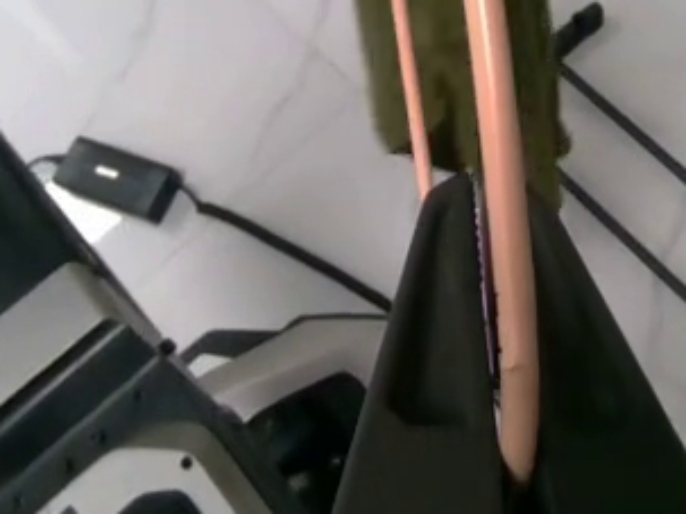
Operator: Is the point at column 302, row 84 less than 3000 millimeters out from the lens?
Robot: Yep
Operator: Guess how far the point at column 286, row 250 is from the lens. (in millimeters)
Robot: 1238
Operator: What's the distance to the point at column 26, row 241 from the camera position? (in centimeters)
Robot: 50.5
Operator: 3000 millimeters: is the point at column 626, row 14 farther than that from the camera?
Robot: Nope
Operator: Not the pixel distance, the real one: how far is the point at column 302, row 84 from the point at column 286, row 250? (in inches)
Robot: 12.5
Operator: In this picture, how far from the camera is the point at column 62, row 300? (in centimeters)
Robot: 48.1
